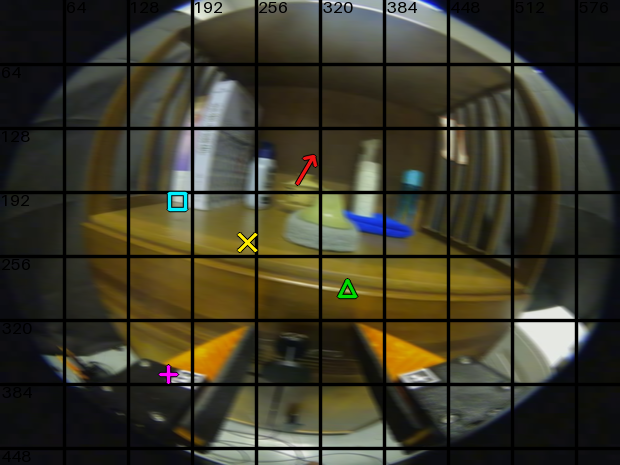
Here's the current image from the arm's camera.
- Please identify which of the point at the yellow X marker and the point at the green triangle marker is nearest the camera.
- the point at the green triangle marker
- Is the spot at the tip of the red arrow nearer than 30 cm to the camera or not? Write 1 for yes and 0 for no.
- 0
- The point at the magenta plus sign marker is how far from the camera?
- approximately 5.6 cm
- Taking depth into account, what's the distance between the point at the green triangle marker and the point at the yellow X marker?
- approximately 9.4 cm
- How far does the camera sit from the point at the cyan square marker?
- approximately 32.3 cm
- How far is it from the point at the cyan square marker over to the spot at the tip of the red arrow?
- approximately 30.8 cm
